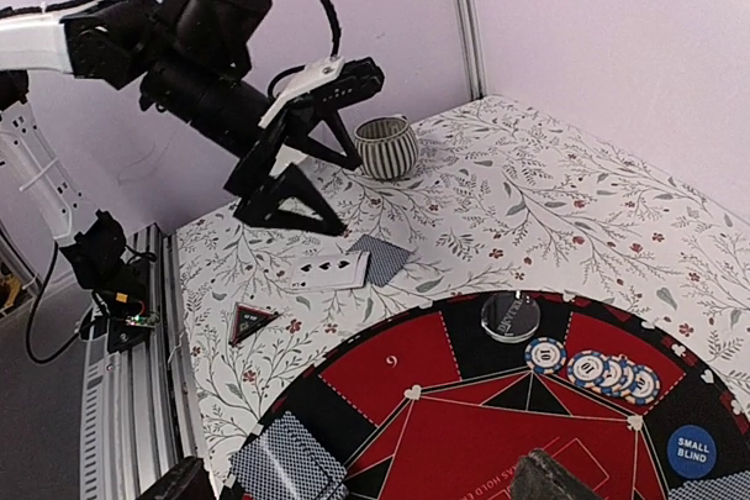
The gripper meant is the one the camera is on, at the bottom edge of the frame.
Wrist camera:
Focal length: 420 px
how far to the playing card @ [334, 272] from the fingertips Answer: Approximately 424 millimeters.
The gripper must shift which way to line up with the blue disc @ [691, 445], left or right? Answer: Right.
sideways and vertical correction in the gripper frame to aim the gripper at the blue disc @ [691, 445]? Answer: 274 millimeters to the right / 152 millimeters down.
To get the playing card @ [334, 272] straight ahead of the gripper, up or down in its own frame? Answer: Down.
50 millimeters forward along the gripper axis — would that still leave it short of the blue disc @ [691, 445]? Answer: Yes.
